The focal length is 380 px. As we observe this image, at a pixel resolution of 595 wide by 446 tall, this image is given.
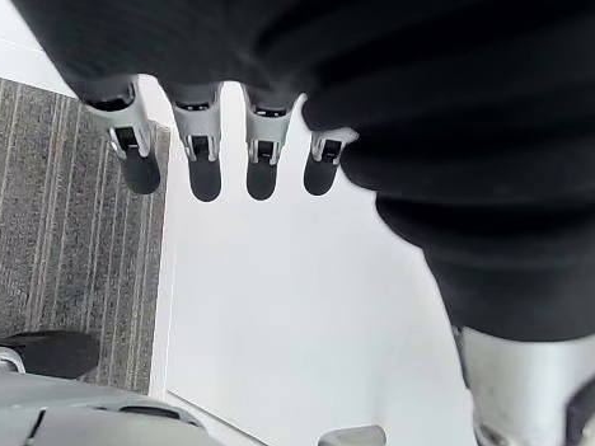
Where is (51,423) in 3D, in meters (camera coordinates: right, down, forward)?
(-0.061, 0.050, 0.094)

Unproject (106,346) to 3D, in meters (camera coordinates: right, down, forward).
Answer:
(-0.274, 0.177, 0.548)

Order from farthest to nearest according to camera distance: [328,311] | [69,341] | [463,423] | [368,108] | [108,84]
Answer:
[69,341]
[328,311]
[463,423]
[108,84]
[368,108]

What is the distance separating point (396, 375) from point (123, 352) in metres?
0.50

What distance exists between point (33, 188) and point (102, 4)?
573mm

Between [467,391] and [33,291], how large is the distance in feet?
1.84

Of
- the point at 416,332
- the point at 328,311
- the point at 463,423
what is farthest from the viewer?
the point at 328,311

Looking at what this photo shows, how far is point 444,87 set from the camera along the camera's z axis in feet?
0.15

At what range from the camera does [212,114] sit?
0.15 metres

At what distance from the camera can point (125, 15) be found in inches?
2.52

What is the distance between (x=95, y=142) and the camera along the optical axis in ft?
1.90

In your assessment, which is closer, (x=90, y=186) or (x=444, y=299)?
(x=444, y=299)

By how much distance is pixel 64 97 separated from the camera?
1.860 feet

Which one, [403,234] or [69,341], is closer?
[403,234]

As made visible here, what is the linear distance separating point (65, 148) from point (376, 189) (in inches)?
23.99

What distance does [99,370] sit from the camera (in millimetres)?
539

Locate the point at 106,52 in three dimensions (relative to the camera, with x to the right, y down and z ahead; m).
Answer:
(-0.036, -0.032, 0.074)

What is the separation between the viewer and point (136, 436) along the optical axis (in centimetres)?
8.1

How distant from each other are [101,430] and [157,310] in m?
0.53

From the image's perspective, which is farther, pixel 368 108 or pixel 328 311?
pixel 328 311

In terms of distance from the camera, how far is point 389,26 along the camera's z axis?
0.152 ft

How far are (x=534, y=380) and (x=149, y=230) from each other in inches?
23.76

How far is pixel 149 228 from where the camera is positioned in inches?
23.70
